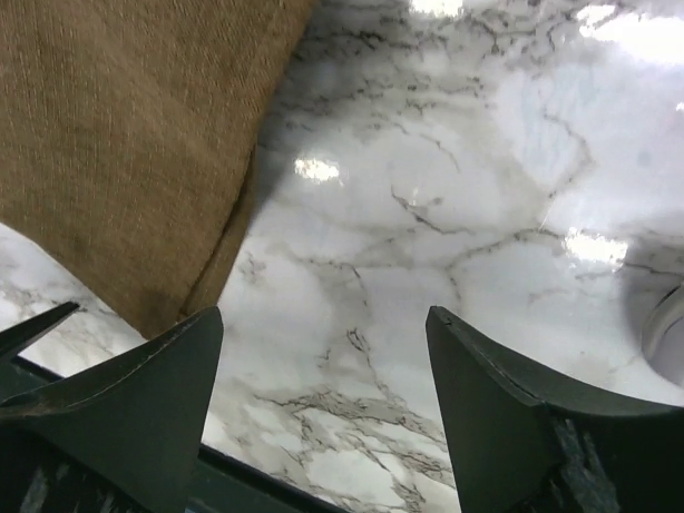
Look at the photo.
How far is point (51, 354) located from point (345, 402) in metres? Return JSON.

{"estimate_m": 0.224}

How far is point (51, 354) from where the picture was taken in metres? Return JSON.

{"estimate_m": 0.307}

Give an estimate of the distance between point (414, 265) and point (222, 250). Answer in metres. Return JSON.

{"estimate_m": 0.094}

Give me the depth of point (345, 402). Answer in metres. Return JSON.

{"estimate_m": 0.226}

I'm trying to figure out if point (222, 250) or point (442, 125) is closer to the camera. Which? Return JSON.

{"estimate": "point (442, 125)"}

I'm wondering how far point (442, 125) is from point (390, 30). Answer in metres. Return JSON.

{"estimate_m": 0.038}

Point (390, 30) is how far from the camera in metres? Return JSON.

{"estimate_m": 0.153}

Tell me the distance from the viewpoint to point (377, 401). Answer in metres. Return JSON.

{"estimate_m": 0.219}

